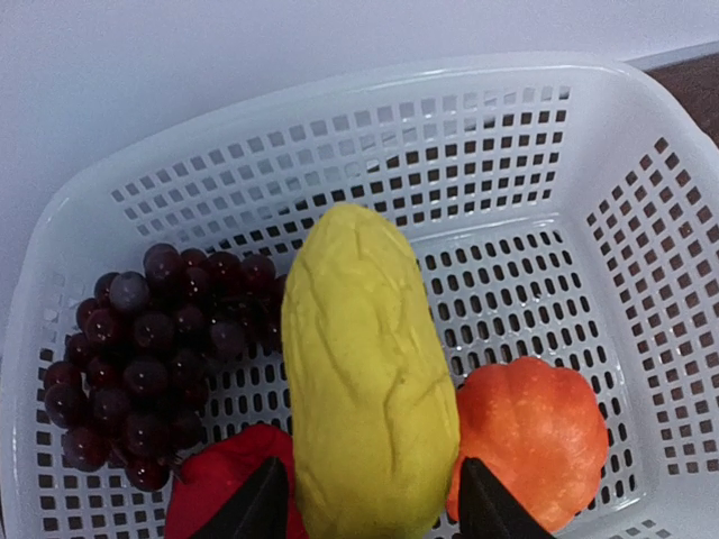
Operator: Please tell me the depth of the basket at pixel x=629, y=258 as seen from the camera. A rough figure will do. Tell me briefly.
Robot: The camera is 17 centimetres from the basket at pixel x=629, y=258.
Operator: Which of the spot at pixel x=256, y=32 and the spot at pixel x=584, y=29 is at the greater distance from the camera? Tell me briefly.
Robot: That would be the spot at pixel x=584, y=29.
Operator: How far off is the spot at pixel x=427, y=168 from whoever took this picture? A rough figure will do. Tell me briefly.
Robot: I'd say 19 centimetres.
Operator: Is the spot at pixel x=510, y=110 at a shallower depth than the spot at pixel x=184, y=519? True or false?
Robot: False
Operator: Judging from the image, how far is the basket at pixel x=629, y=258 from the spot at pixel x=510, y=110? A rough figure will do. Tell me briefly.
Robot: I'd say 10 centimetres.
Operator: In this picture, how far from the camera is the spot at pixel x=78, y=127? A rough figure will do. Tell me briefly.
Robot: 16 centimetres from the camera.
Operator: Tell me the distance from the camera to the spot at pixel x=217, y=198. A rough figure will do. Tell me briefly.
Robot: It's roughly 19 centimetres from the lens.
